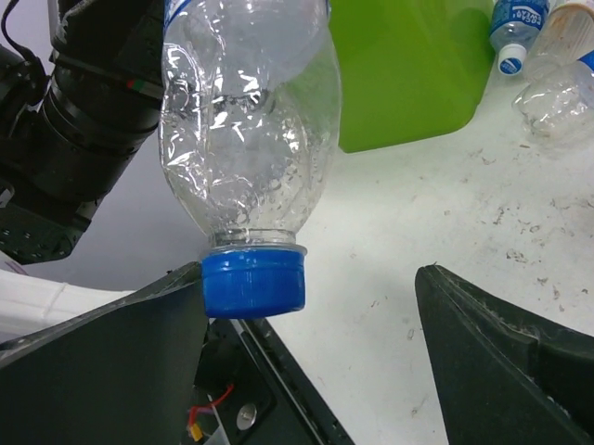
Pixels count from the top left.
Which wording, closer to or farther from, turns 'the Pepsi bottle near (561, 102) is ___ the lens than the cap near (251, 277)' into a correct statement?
farther from
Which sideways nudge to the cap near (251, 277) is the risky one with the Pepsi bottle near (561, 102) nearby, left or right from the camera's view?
right
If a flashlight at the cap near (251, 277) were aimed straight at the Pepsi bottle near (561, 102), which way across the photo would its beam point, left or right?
right
